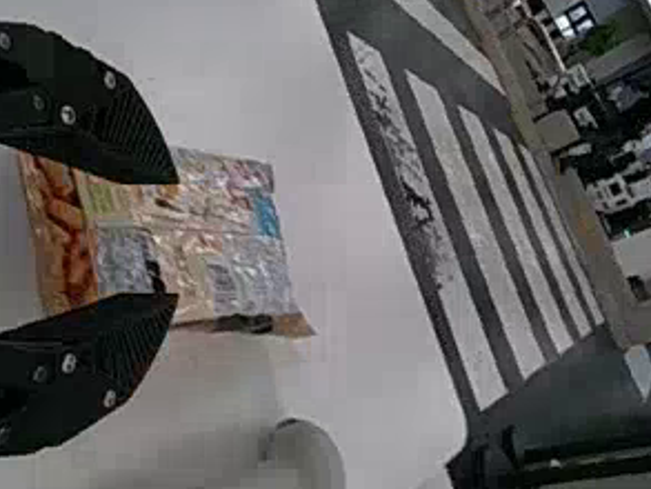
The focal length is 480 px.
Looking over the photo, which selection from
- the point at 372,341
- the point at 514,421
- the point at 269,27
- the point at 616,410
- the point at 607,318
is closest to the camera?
the point at 372,341

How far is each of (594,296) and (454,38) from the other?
3.393 metres

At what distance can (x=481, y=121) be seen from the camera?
15.281 feet

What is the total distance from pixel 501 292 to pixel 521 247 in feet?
3.058

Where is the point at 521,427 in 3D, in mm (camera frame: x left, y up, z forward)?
(-1064, -999, 2627)

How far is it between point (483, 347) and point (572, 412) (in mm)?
1310

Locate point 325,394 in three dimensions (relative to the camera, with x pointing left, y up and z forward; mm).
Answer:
(0, -135, 438)

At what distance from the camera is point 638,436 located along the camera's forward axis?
7.084 feet

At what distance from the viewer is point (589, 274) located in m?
5.939

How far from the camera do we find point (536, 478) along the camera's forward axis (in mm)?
2031

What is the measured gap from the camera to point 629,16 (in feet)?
40.183

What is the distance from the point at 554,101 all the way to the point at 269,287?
24.814 ft

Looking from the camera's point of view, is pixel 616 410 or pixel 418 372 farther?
pixel 616 410

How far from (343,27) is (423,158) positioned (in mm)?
933

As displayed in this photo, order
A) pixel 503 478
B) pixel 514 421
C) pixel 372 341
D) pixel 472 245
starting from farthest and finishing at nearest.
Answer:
pixel 472 245 > pixel 514 421 > pixel 503 478 > pixel 372 341

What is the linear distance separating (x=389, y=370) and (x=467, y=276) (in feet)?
8.071

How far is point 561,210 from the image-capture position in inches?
241.80

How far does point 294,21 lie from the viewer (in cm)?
68.0

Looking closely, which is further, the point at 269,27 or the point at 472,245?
the point at 472,245

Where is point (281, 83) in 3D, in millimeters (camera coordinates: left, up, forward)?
(55, 198, 588)

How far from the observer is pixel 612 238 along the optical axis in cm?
808.5

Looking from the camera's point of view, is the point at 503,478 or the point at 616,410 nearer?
the point at 503,478

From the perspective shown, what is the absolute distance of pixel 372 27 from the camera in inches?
129.12
